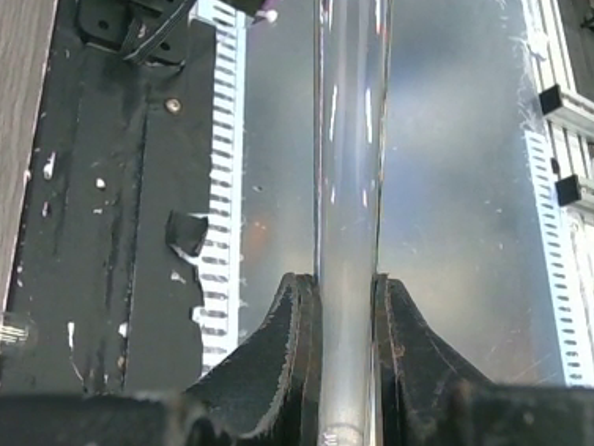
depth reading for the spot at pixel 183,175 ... 401 millimeters.
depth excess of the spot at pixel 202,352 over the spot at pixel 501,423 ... 339 millimeters.
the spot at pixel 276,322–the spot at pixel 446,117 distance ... 505 millimeters.
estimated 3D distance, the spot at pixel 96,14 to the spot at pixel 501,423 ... 414 millimeters.
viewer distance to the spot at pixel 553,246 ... 606 millimeters.
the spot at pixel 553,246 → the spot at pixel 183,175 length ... 394 millimeters.
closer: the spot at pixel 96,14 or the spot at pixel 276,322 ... The spot at pixel 276,322.
